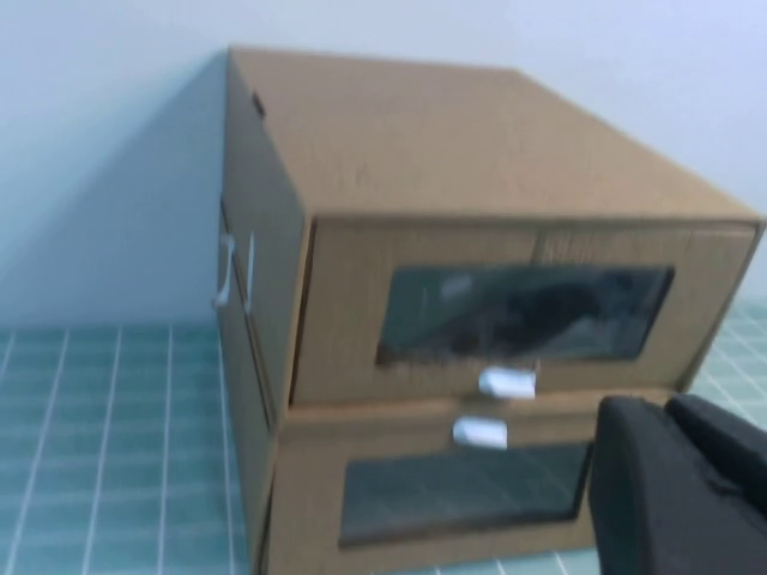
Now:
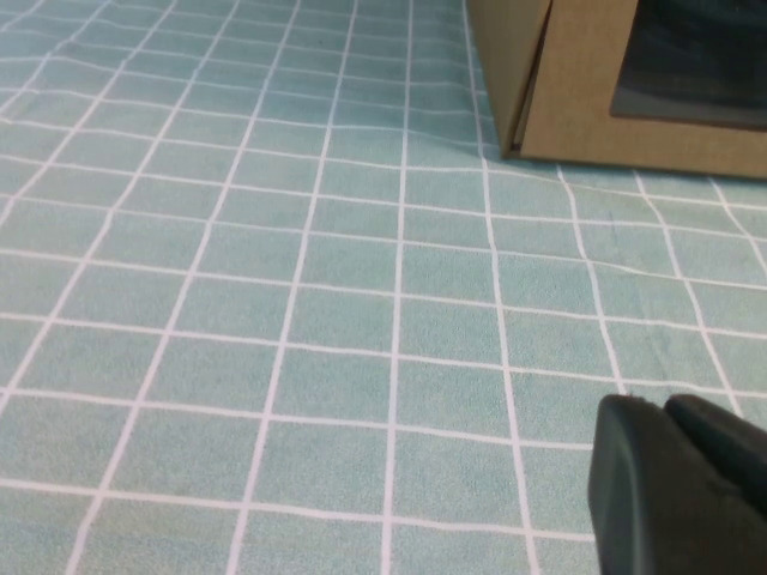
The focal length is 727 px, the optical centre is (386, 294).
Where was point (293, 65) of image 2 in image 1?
[47, 489]
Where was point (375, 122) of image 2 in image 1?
[132, 564]
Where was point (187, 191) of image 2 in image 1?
out of view
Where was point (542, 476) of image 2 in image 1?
out of view
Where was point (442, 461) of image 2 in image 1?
out of view
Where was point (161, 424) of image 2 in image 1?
out of view
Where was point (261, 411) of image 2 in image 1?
out of view
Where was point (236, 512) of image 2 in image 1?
out of view
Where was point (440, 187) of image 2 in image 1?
out of view
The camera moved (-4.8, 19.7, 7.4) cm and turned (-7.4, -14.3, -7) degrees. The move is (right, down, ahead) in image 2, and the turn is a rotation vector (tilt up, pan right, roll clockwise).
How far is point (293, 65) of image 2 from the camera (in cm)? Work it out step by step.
In image 1: (47, 489)
Lens distortion: small
Corrected for the turn = (47, 489) rotated by (7.4, 14.3, 7) degrees = (240, 352)
Shift in y = 352 - 65 = 287 px
Pixels from centre = 352 - 294 = 58 px
Depth = (focal length × move down - pixels from centre × move ahead) / shift = (727 × 19.7 - 58 × 7.4) / 287 = (14321.9 - 429.2) / 287 = 13892.7 / 287 = 48.4 cm
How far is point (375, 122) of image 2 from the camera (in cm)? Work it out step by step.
In image 1: (132, 564)
Lens distortion: small
Corrected for the turn = (132, 564) rotated by (7.4, 14.3, 7) degrees = (306, 431)
Shift in y = 431 - 122 = 309 px
Pixels from centre = 431 - 294 = 137 px
Depth = (focal length × move down - pixels from centre × move ahead) / shift = (727 × 19.7 - 137 × 7.4) / 309 = (14321.9 - 1013.8) / 309 = 13308.1 / 309 = 43.1 cm
